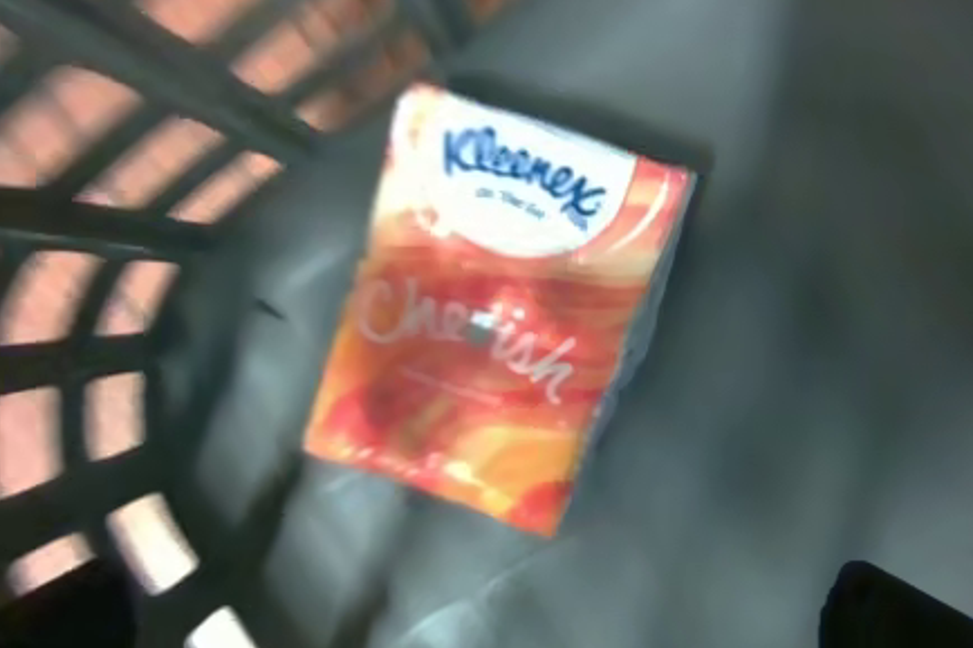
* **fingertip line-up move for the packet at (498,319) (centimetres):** right 0.6, up 1.7
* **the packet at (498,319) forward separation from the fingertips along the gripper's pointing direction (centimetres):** 5.3
